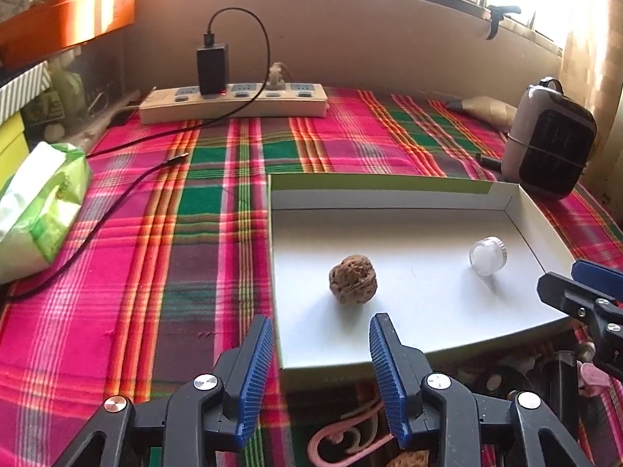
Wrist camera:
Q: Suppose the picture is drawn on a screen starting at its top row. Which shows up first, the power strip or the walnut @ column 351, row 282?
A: The power strip
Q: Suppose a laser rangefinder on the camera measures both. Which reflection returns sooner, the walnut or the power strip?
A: The walnut
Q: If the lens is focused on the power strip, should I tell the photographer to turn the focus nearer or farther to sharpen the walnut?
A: Nearer
